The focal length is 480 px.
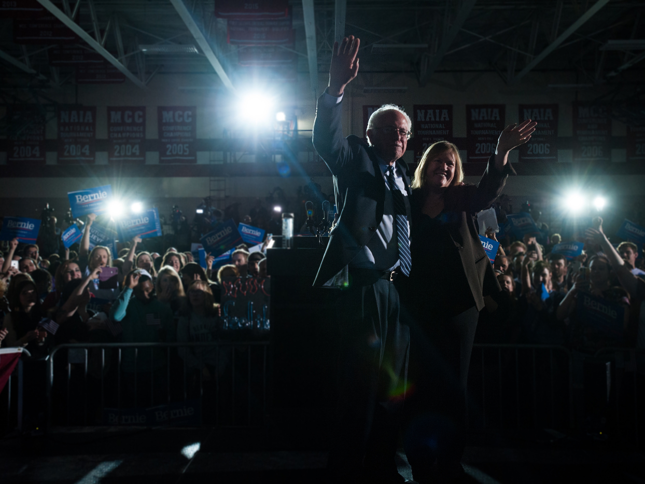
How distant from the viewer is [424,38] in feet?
43.9

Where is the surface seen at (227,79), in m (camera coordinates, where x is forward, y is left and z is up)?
(13.90, 2.76, 4.72)

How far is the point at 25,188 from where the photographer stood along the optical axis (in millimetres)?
16773

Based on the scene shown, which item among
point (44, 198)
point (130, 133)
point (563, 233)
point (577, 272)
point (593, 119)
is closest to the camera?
point (577, 272)

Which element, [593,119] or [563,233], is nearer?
[563,233]

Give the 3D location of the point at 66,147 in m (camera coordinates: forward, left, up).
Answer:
(13.65, 7.34, 2.70)

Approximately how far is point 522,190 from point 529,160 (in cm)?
17

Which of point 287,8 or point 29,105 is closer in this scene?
point 287,8

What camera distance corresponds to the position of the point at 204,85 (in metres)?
16.2

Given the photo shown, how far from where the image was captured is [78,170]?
15617 millimetres

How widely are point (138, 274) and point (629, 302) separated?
4.71 m

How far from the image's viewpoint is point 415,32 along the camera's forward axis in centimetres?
1357

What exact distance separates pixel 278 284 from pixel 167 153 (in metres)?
11.0

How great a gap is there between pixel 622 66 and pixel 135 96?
591 inches

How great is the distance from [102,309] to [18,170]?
39.3 feet

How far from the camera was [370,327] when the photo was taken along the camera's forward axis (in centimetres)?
212

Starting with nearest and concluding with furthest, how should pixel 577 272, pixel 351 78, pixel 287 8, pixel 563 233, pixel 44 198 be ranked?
pixel 351 78, pixel 577 272, pixel 563 233, pixel 287 8, pixel 44 198

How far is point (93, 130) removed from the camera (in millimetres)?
13764

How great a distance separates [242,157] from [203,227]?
2.96 m

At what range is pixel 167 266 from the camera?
17.0ft

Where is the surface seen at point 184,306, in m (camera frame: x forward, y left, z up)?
(4.86, 1.40, -0.66)

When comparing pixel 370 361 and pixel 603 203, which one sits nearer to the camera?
pixel 370 361

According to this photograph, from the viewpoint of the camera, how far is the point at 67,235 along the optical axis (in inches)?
299
